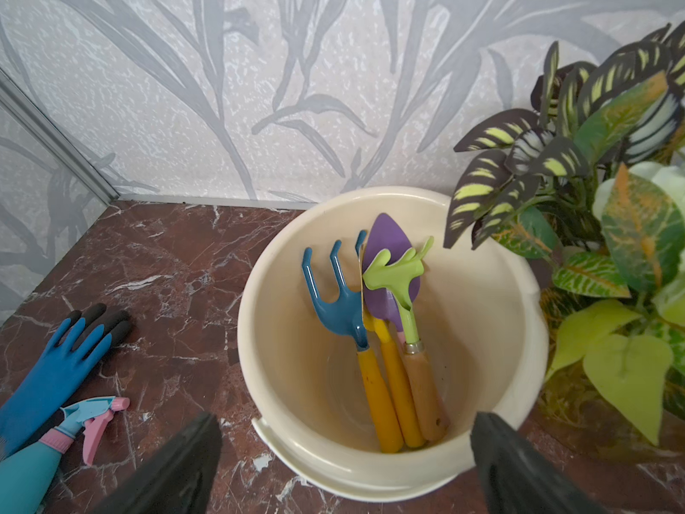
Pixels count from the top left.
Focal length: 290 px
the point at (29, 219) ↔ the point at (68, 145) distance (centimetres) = 16
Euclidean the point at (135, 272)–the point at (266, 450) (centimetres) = 39
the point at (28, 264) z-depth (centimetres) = 59
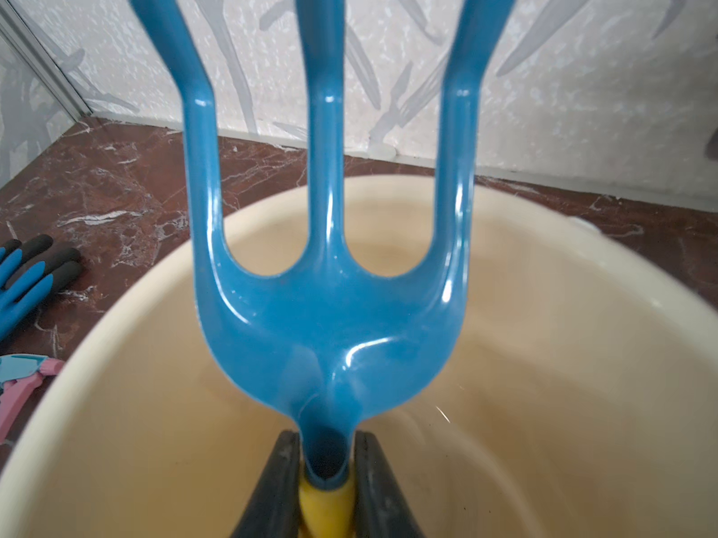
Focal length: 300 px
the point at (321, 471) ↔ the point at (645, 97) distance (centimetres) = 43
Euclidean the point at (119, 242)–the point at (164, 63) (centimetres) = 38
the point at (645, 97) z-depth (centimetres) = 33
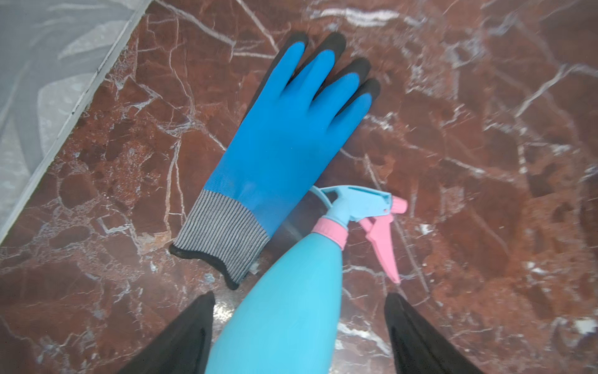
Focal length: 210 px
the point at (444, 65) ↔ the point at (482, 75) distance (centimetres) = 4
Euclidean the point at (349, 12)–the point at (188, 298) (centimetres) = 33
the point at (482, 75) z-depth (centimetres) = 23
